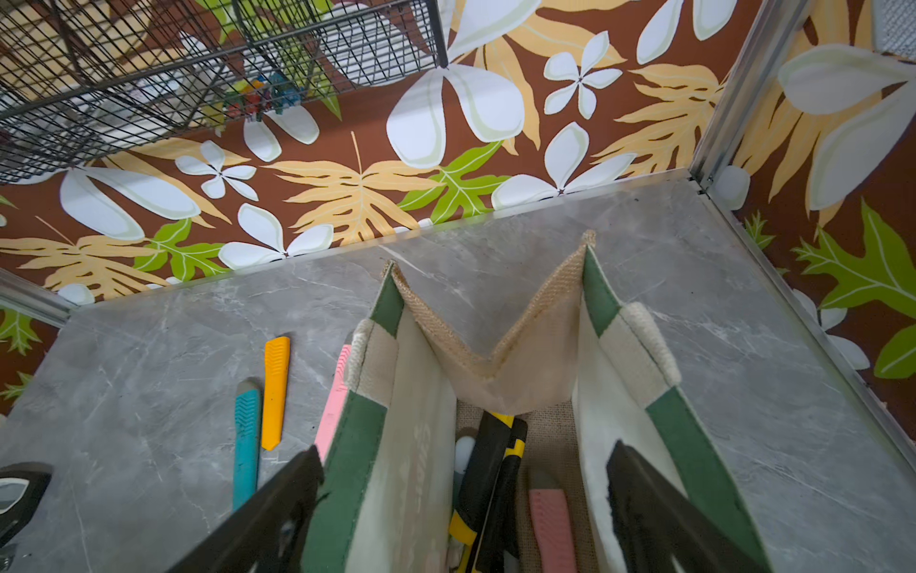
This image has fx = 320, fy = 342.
1. Operator question: is the pink handle at (548, 500) on the right of the gripper? Yes or no?
Yes
2. Report the depth value at the pink handle at (548, 500). (in meters)
0.305
3. in gripper-cam coordinates, is the pink handle at (548, 500) an up move or a down move?
down
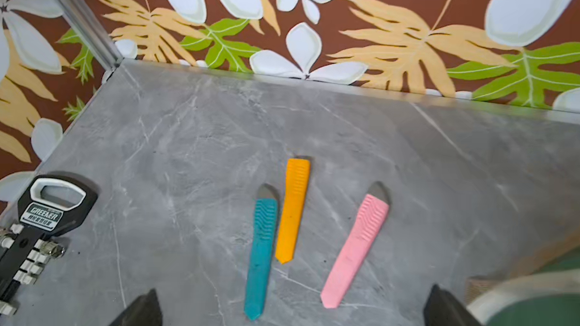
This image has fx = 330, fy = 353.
4. Operator question: is the pink handle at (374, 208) on the right of the gripper? Yes or no?
Yes
5. Report the depth value at the teal art knife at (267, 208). (in meters)
0.456
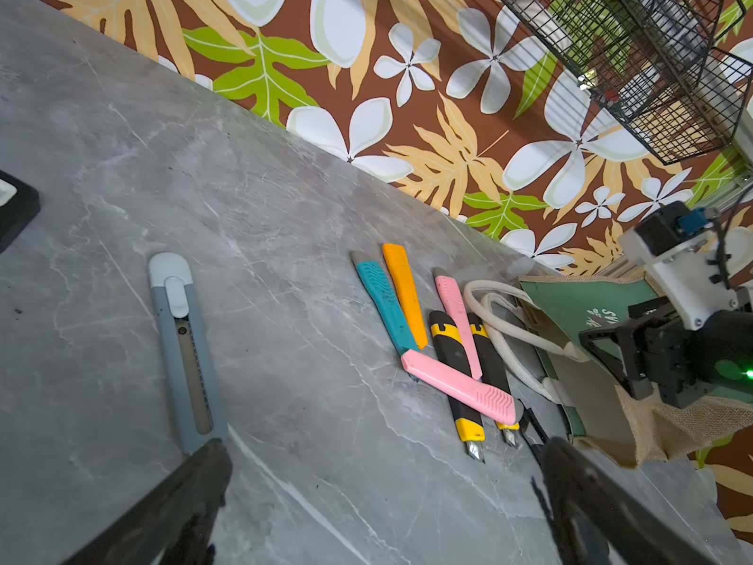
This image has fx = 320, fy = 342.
6. Operator question: is the yellow-and-black cutter at (445, 332) on the right of the gripper? Yes or no?
Yes
7. Report the depth value at the yellow-and-black cutter at (445, 332). (in meters)
0.383
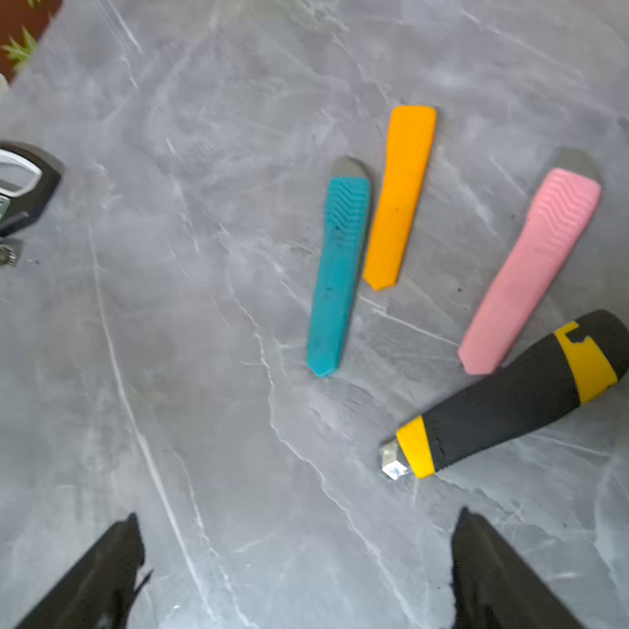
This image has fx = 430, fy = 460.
8. Operator question: is the pink handle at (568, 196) on the right of the gripper? Yes or no?
Yes
9. Report the depth value at the pink handle. (in meters)
0.279
